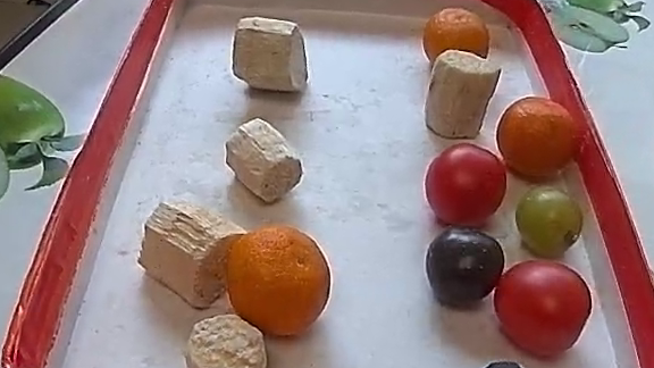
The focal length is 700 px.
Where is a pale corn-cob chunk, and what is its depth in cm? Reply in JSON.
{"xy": [187, 253], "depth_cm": 22.9}
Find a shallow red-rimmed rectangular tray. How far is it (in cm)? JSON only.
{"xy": [97, 168], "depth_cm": 27.0}
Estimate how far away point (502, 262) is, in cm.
23.1
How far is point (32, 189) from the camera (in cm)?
28.9
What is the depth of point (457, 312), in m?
0.238
